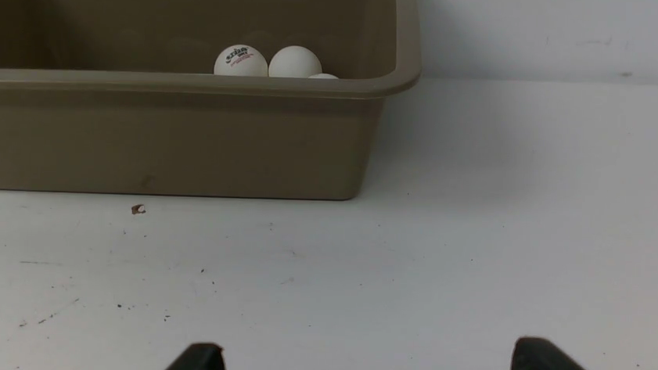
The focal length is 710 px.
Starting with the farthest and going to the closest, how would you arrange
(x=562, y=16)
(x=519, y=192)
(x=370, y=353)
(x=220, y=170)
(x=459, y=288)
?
(x=562, y=16), (x=519, y=192), (x=220, y=170), (x=459, y=288), (x=370, y=353)

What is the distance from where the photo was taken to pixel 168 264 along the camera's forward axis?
1.259 ft

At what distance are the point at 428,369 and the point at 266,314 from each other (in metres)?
0.084

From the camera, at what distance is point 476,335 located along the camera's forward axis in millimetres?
337

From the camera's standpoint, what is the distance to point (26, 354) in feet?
1.077

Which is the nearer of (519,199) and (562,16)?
(519,199)

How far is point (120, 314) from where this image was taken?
35.0 centimetres

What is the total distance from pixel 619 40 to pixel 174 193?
14.45 inches

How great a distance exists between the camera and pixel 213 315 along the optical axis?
350 millimetres

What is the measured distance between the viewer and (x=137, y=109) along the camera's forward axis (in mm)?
377

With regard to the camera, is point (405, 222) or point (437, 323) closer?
point (437, 323)

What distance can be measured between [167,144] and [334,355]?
155mm

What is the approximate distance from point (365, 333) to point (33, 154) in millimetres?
219

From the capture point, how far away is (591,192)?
0.442 metres

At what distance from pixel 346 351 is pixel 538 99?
30.9cm

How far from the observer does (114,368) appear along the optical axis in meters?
0.320

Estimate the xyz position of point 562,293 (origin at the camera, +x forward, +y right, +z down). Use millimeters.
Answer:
(363, 121, 56)

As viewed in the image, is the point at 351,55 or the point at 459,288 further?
the point at 351,55

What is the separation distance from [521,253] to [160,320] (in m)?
0.196

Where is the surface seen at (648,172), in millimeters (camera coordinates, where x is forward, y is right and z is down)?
(462, 209, -8)

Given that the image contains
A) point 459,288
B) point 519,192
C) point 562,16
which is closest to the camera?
point 459,288

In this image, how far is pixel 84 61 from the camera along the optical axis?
57.6 cm

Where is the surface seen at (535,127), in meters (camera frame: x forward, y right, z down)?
(0.515, 0.150, -0.042)
